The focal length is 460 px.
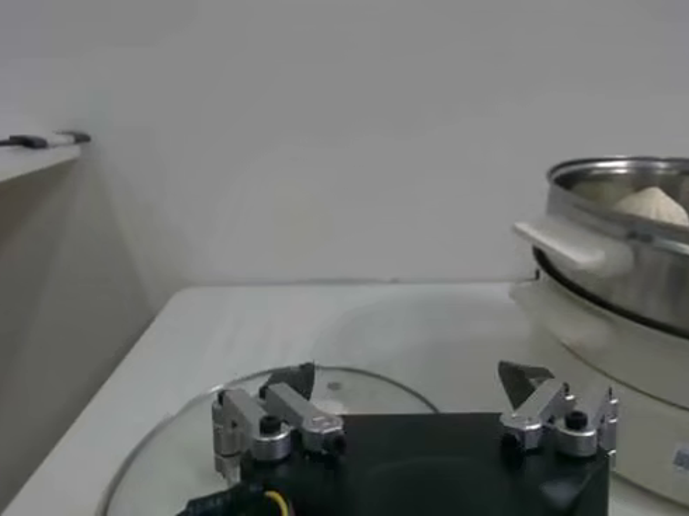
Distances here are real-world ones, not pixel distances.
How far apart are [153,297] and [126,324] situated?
67mm

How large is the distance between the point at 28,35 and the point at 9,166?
197 millimetres

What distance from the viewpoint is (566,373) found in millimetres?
374

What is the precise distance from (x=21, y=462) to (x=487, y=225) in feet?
2.917

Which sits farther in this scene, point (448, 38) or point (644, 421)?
point (448, 38)

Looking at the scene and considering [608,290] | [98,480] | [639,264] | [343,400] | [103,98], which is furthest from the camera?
[103,98]

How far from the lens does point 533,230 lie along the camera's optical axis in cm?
34.3

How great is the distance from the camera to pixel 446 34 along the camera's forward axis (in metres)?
0.573

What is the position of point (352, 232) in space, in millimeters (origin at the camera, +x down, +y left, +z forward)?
(-38, -14, 679)

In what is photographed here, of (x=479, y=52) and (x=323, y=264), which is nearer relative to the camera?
(x=479, y=52)

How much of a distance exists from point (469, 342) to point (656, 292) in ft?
0.907

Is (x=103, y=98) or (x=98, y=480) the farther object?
(x=103, y=98)

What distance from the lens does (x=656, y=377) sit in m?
0.305

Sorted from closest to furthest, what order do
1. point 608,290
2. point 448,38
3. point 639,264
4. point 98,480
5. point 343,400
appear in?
1. point 639,264
2. point 608,290
3. point 98,480
4. point 343,400
5. point 448,38

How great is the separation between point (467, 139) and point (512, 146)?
0.064 m

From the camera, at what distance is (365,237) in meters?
0.681

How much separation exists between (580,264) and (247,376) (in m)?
0.354

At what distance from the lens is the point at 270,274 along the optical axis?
2.323 feet

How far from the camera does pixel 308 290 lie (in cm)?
68.3

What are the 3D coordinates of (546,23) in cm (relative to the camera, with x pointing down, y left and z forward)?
(-29.7, -25.6, 56.2)

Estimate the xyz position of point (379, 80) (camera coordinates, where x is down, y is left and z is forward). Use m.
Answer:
(-0.230, -0.047, 0.599)

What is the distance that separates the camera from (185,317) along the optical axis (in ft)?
2.037

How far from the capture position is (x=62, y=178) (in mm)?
663
